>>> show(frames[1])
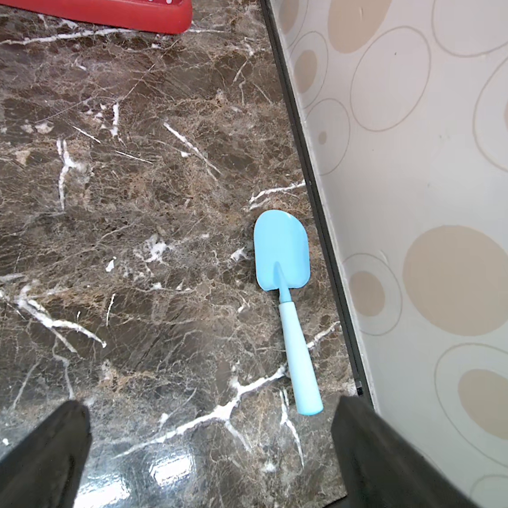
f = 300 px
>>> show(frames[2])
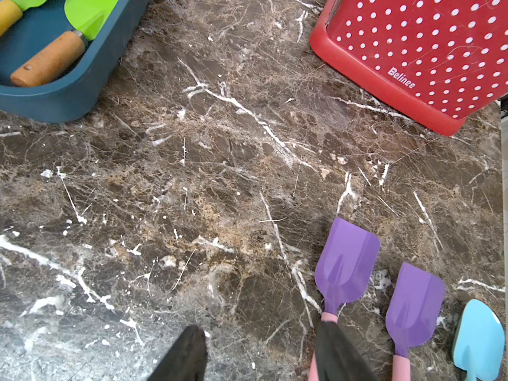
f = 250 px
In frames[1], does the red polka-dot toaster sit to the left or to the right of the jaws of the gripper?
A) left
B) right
A
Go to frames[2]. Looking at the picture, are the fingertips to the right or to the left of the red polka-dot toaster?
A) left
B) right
A
